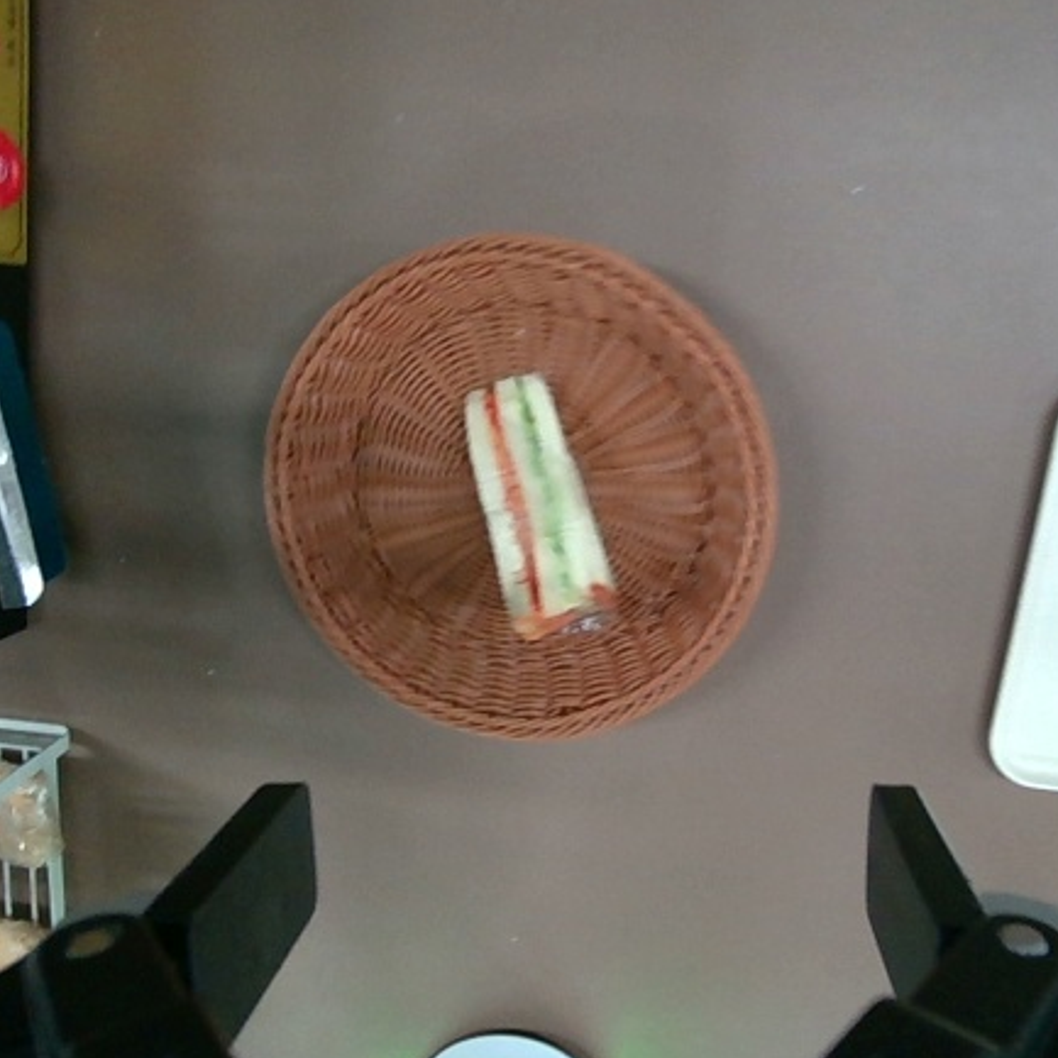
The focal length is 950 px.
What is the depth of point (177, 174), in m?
0.558
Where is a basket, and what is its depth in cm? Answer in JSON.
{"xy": [372, 497], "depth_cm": 58.8}
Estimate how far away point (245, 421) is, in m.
0.590
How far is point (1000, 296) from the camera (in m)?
0.549
